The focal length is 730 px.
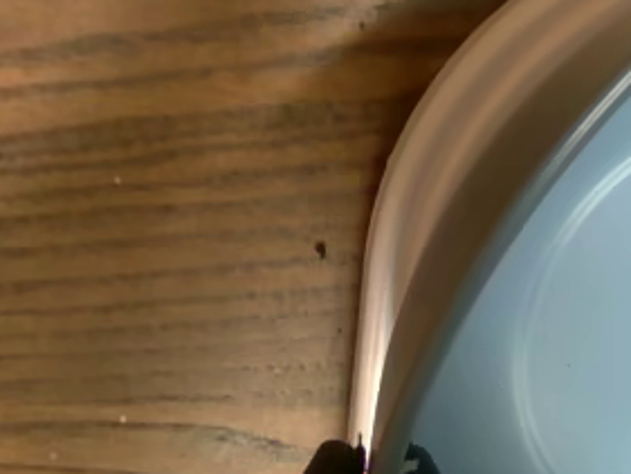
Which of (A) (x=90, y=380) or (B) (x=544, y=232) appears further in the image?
(A) (x=90, y=380)

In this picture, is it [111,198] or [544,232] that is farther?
[111,198]

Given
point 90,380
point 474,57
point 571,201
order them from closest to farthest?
point 571,201, point 474,57, point 90,380

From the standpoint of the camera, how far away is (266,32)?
0.156 metres

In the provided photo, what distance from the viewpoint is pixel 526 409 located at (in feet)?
0.454

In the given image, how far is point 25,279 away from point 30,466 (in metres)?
0.048

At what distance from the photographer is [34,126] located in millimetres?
161

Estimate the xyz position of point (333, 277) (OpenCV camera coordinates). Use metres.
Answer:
(0.005, 0.009, 0.171)

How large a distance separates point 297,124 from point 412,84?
0.088ft

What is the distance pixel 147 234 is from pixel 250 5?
0.055 m

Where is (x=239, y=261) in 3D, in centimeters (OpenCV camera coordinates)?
(-1.7, 0.6, 17.0)

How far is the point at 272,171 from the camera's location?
0.164 m

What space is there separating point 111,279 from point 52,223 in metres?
0.018

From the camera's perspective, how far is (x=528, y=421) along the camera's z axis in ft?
0.455

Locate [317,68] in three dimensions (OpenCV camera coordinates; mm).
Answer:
(1, -36, 158)

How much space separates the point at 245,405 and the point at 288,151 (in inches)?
2.49

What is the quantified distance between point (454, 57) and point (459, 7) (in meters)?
0.011

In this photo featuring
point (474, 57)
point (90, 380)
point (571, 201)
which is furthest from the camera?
point (90, 380)

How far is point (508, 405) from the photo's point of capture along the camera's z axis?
0.136 metres

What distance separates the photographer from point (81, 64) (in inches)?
6.19

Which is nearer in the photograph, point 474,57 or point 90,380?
point 474,57

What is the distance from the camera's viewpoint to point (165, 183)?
16.4 cm

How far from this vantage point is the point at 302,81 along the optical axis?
0.521ft
